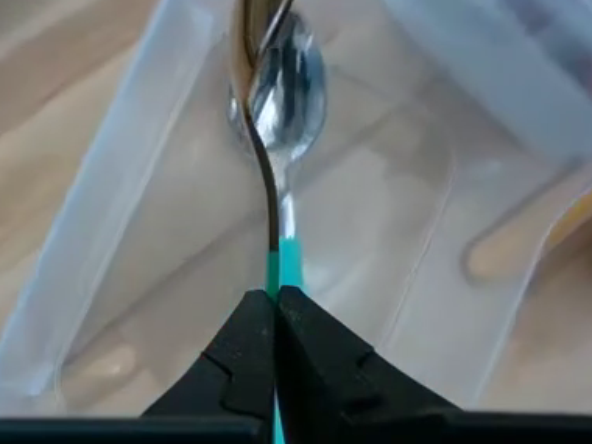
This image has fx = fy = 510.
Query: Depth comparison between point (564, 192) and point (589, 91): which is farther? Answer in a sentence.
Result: Point (564, 192) is the farther one.
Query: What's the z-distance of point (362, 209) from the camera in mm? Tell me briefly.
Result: Roughly 218 millimeters from the viewpoint.
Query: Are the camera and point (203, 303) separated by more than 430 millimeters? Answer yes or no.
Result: No.
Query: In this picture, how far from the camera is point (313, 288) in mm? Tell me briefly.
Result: Approximately 212 millimeters.
